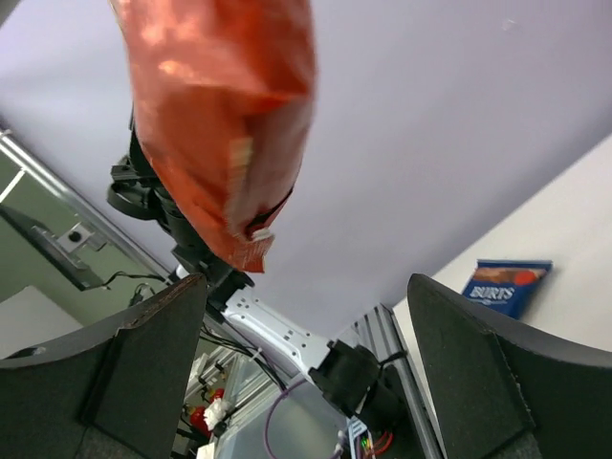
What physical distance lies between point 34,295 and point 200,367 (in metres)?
1.325

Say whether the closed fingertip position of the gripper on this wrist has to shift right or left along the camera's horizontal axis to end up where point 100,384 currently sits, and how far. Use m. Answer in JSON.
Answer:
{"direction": "left", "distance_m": 0.040}

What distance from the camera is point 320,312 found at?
0.858 m

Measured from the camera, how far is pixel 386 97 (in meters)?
0.707

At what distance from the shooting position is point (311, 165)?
749mm

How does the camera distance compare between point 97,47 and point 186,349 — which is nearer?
point 186,349

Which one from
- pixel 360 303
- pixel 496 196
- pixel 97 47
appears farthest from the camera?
pixel 360 303

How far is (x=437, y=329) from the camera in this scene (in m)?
0.115

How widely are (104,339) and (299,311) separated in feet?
2.592

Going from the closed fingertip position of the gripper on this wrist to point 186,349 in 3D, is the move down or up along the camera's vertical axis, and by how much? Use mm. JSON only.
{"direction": "down", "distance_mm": 19}

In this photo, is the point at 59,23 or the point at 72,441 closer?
the point at 72,441

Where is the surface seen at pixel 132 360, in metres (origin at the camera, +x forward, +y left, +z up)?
(0.088, 0.042, -0.030)

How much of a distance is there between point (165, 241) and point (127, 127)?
0.792ft

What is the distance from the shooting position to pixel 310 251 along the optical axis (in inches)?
31.84

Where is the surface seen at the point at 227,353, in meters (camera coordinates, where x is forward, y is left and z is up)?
(1.357, 0.300, -0.435)

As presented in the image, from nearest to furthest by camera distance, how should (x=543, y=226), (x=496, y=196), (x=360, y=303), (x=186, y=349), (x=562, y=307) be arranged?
(x=186, y=349) < (x=562, y=307) < (x=543, y=226) < (x=496, y=196) < (x=360, y=303)

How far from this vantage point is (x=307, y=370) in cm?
52.4

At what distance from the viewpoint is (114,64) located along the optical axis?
27.37 inches

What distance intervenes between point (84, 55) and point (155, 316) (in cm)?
78.6

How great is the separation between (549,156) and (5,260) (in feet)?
9.096

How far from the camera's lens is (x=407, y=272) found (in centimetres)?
82.5

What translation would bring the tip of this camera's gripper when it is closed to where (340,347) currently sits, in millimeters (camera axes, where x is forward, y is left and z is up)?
(384, -46, -143)

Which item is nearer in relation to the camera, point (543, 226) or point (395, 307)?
point (543, 226)

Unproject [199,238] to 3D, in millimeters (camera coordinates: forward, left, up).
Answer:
(360, 106, -5)

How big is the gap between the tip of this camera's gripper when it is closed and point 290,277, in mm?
686

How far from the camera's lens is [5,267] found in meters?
2.242

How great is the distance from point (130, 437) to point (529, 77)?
833mm
